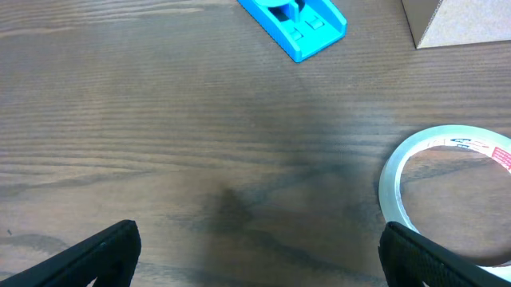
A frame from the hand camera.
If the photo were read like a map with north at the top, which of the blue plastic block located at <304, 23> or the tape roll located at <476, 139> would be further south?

The tape roll

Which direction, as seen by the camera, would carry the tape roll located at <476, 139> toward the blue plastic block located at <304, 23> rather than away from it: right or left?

Left

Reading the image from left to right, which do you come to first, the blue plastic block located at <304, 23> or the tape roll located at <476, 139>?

The blue plastic block

